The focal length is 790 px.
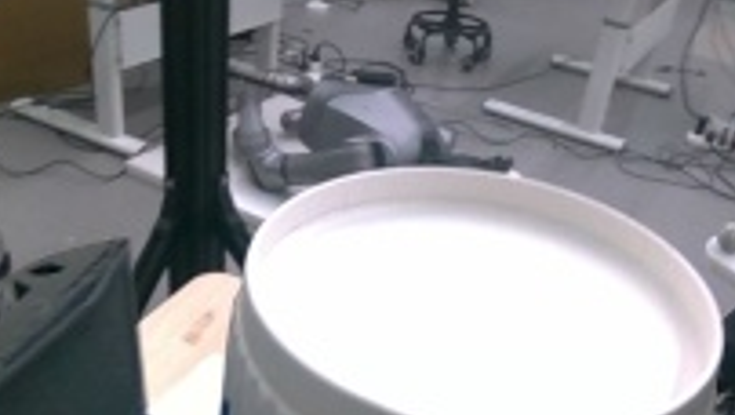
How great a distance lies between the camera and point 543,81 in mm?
3108

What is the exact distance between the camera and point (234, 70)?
2.74 m

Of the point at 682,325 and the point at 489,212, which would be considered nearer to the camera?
the point at 682,325

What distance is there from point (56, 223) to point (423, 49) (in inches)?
72.57

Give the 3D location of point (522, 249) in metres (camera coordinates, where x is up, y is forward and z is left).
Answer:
(-0.006, 0.108, -0.021)

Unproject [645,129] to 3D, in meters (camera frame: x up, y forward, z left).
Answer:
(0.271, 2.793, -0.979)

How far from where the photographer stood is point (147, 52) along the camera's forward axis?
2.15 metres

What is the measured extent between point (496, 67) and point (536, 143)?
0.70 meters

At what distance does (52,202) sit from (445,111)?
1.37m

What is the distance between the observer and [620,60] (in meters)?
2.53

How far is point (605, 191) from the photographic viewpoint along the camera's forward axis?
7.650ft

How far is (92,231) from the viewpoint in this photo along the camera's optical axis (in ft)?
5.92

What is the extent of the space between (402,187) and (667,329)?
42mm

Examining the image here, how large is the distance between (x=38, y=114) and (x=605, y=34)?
173.0cm

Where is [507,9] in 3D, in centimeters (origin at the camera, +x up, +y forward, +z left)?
(96.5, 395.3, -68.9)

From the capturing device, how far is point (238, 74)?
2.72m

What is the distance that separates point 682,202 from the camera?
2.33 metres

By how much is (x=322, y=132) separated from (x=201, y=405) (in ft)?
5.17

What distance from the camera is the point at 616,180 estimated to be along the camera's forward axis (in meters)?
2.41
